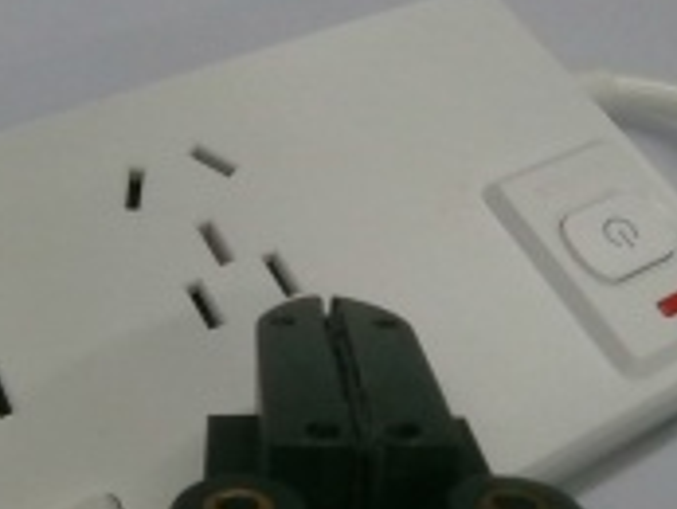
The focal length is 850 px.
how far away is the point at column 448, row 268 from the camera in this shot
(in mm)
Approximately 134 millimeters.
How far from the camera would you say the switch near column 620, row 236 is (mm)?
Approximately 141 millimeters.
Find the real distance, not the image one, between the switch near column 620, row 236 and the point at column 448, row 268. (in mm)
Approximately 29 millimeters.
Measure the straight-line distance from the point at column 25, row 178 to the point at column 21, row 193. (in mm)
Approximately 3 millimeters.
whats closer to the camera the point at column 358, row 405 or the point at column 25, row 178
The point at column 358, row 405.
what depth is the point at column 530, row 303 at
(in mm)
Approximately 133 millimeters.
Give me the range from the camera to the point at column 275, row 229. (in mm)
Approximately 132 millimeters.
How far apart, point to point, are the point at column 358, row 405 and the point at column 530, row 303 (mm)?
Approximately 56 millimeters.
